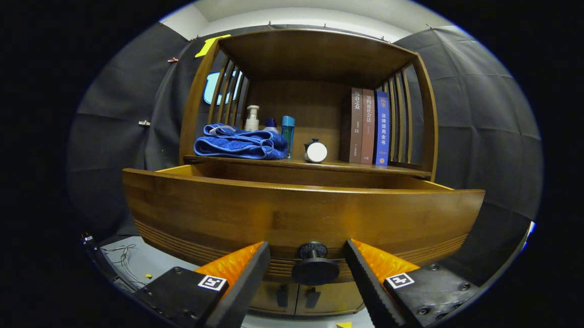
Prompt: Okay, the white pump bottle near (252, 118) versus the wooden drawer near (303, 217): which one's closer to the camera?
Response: wooden drawer

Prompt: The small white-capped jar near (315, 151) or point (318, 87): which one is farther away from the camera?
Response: point (318, 87)

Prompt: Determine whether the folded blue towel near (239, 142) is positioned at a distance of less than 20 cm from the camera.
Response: no

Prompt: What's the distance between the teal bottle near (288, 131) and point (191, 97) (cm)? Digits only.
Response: 29.4

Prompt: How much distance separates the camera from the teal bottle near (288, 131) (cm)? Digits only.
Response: 48.2

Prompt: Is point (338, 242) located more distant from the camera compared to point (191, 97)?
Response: no

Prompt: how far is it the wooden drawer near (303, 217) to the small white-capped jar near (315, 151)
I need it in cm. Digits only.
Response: 19.5

